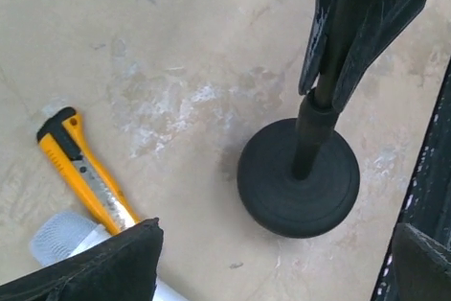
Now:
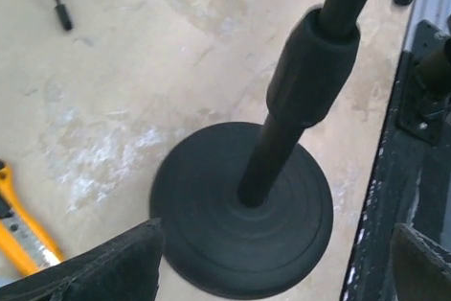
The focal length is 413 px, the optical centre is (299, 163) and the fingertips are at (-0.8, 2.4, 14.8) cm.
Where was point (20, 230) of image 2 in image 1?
[88, 172]
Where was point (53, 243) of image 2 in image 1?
[115, 185]
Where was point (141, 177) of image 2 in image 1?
[196, 131]
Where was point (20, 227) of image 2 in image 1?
[88, 170]
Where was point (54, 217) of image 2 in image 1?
[117, 162]
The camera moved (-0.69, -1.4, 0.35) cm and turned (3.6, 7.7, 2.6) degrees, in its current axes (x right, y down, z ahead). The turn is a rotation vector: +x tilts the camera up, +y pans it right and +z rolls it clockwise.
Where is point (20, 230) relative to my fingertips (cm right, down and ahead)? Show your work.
Match in image 1: (88, 172)
Lens distortion: small, but the shift is too small to rely on once the turn is undone
Depth by eye: about 30.6 cm
Right of the camera: about -20.9 cm
Down from the camera: about 5.0 cm
Offset = (right, down, depth) - fingertips = (-20.9, 5.0, 30.6) - (-0.8, 2.4, 14.8) = (-20.1, 2.6, 15.8) cm
Between the fingers? no
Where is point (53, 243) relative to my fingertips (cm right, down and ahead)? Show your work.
Match in image 1: (115, 185)
Lens distortion: small
Corrected for the turn = (115, 185) rotated by (-3.6, -7.7, -2.6) degrees = (44, 224)
Shift in y = 224 - 243 = -19 px
Pixels from centre = 224 - 163 = 61 px
Depth = (focal length * move down - pixels from centre * move ahead) / shift = (413 * (-1.4) - 61 * 0.35) / (-19) = (-578.2 - 21.35) / (-19) = -599.55 / (-19) = 31.6 cm
Right of the camera: about -19.1 cm
Down from the camera: about 6.1 cm
Offset = (right, down, depth) - fingertips = (-19.1, 6.1, 31.6) - (-0.8, 2.4, 14.8) = (-18.3, 3.7, 16.8) cm
Between the fingers? no
